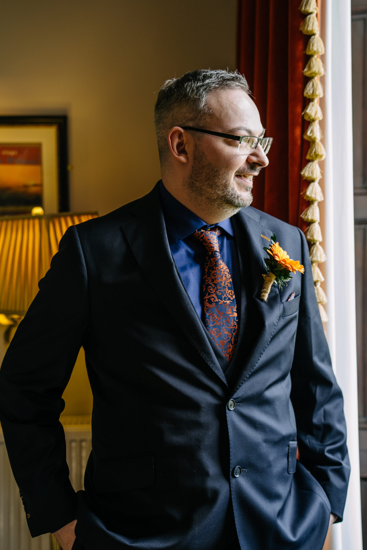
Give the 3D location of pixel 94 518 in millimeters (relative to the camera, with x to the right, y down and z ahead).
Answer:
(-209, 573, 983)

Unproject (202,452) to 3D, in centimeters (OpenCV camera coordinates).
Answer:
(4, 40, 93)

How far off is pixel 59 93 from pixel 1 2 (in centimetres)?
49

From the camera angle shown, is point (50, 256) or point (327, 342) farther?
point (50, 256)

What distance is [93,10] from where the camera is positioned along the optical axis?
6.42 ft

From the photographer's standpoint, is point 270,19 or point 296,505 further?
point 270,19

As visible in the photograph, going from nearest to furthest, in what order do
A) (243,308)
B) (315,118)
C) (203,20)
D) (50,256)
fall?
(243,308)
(315,118)
(50,256)
(203,20)

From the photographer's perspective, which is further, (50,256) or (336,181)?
(50,256)

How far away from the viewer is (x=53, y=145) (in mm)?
1953

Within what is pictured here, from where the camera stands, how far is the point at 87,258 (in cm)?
102

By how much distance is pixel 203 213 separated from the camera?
1120mm

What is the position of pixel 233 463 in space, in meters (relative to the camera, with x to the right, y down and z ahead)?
(0.11, 0.43, 0.94)

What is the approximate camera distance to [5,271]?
5.30ft

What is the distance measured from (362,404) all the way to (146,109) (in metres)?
1.58

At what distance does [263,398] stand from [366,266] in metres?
0.78

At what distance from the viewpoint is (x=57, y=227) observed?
63.7 inches

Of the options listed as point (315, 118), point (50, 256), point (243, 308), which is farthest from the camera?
point (50, 256)

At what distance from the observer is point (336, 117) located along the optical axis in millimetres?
1366

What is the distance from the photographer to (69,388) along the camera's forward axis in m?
1.87

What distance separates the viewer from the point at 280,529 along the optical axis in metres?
0.98

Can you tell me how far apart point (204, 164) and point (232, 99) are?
0.18 meters

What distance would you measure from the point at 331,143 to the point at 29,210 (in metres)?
1.34

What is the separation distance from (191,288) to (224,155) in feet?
1.15
